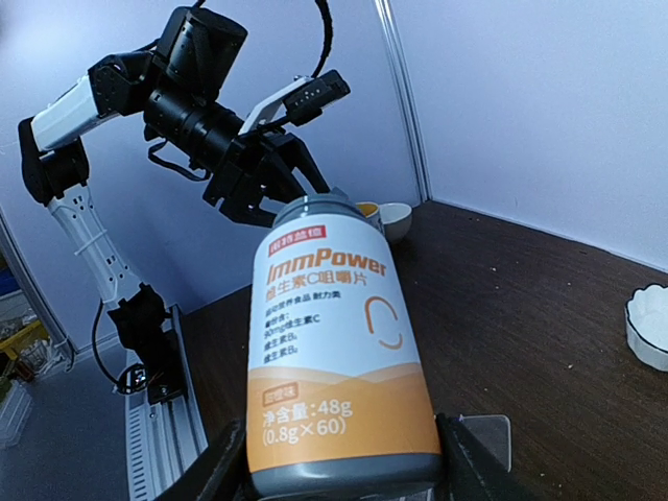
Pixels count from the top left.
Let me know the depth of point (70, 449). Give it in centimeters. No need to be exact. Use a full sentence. The range from the camera to point (70, 449) is 39 centimeters.
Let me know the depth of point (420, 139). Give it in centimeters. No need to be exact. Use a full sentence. The range from the camera to point (420, 139) is 92 centimeters.
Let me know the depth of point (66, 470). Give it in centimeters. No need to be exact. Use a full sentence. The range from the camera to point (66, 470) is 35 centimeters.
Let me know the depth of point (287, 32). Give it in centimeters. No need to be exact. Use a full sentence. The range from the camera to point (287, 32) is 70 centimeters.
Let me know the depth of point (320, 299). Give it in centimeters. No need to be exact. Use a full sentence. The range from the camera to point (320, 299) is 9 centimeters.
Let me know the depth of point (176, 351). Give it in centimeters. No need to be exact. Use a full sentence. The range from the camera to point (176, 351) is 57 centimeters.
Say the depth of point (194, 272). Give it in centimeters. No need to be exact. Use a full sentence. Point (194, 272) appears at a camera distance of 75 centimeters.
